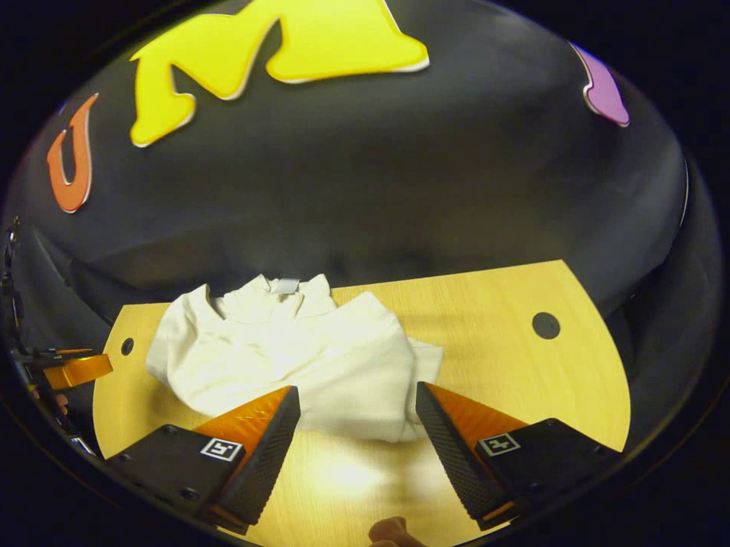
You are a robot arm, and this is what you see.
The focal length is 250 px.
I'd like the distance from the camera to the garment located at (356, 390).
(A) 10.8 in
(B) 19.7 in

A

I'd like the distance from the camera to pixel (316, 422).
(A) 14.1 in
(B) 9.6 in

B

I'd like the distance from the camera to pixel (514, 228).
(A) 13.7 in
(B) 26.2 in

A

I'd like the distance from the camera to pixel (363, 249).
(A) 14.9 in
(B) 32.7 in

A

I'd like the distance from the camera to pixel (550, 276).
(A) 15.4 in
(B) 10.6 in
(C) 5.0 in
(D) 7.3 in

A

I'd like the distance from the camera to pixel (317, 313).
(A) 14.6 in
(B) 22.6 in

A

